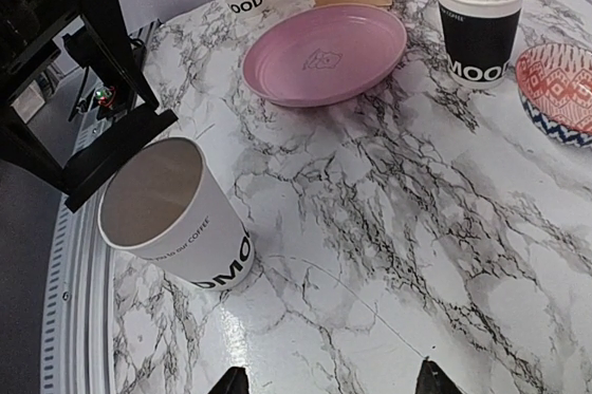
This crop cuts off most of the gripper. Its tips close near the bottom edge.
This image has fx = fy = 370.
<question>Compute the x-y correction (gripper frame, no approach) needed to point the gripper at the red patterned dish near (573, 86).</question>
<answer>The alignment correction needed for the red patterned dish near (573, 86) in the tool frame is 24 centimetres to the right and 6 centimetres up.</answer>
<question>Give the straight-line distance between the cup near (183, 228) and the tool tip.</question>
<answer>Close to 14 centimetres.</answer>
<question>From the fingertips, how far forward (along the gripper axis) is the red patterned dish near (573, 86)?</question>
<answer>Roughly 25 centimetres.</answer>
